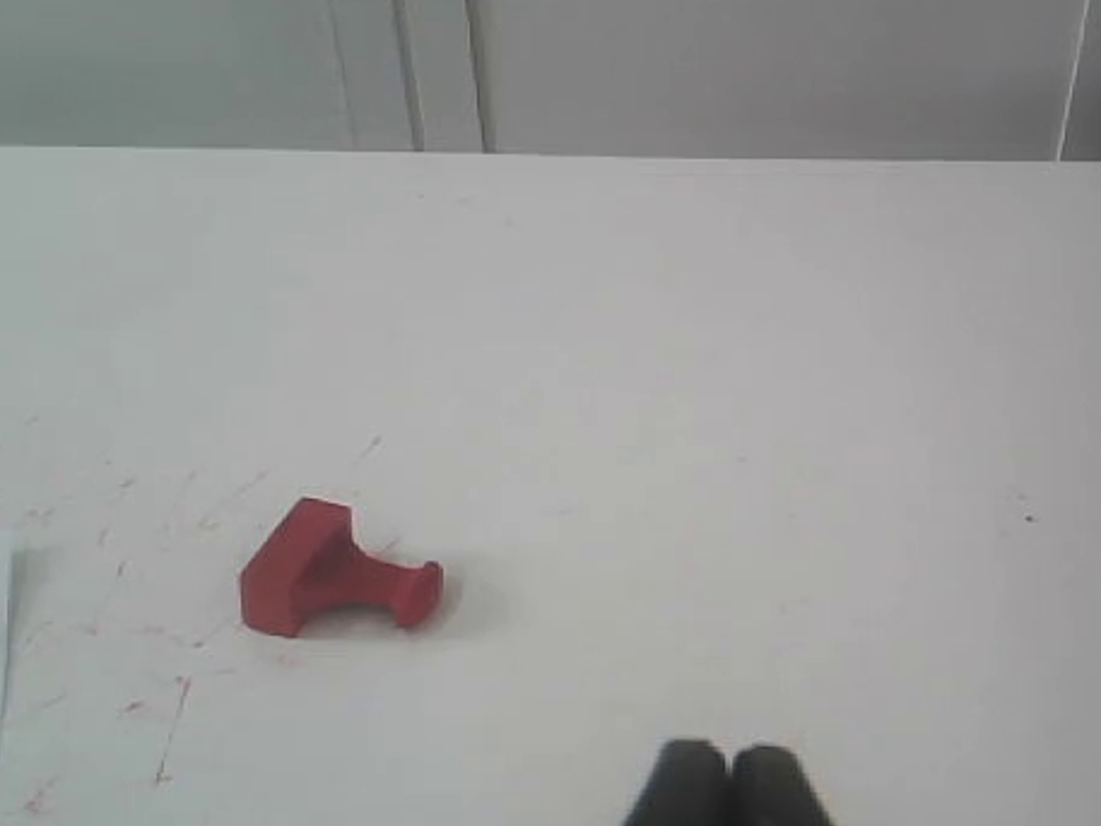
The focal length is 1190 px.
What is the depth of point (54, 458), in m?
0.439
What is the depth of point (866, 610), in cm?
37.4
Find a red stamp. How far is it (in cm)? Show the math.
Pixel: (328, 574)
Edges: (340, 504), (340, 612)
Size in pixels = 612 - 504 = 108 px
Real size ~ 3.5 cm
Distance = focal length * real size / size in pixels = 1190 * 3.5 / 108 = 38.6 cm
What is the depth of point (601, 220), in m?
0.613
